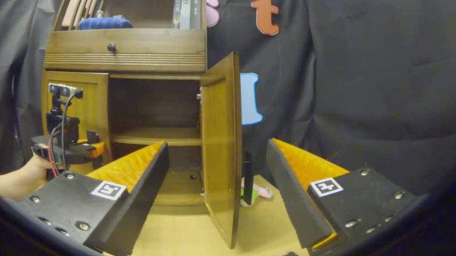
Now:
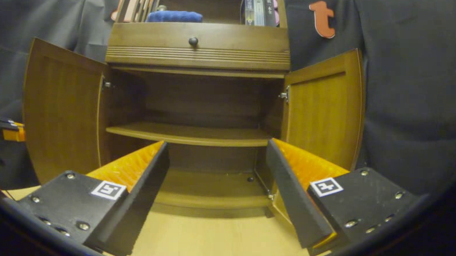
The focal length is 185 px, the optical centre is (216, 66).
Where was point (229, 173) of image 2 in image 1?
[175, 170]
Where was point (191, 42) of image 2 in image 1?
[109, 48]
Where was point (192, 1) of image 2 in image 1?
[132, 4]
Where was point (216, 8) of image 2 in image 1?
[154, 10]
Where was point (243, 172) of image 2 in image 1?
[188, 169]
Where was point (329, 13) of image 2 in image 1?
[274, 10]
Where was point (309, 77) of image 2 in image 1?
[212, 79]
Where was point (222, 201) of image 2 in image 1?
[164, 198]
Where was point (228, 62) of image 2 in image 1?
[142, 66]
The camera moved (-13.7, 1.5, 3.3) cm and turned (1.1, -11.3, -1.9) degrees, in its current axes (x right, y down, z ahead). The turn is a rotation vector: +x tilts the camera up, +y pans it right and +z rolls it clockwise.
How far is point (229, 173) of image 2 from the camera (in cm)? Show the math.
In image 1: (175, 170)
Lens distortion: too large to triangulate
Depth: about 79.4 cm
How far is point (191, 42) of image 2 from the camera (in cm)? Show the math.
In image 1: (109, 48)
Lens distortion: too large to triangulate
Depth: about 48.6 cm
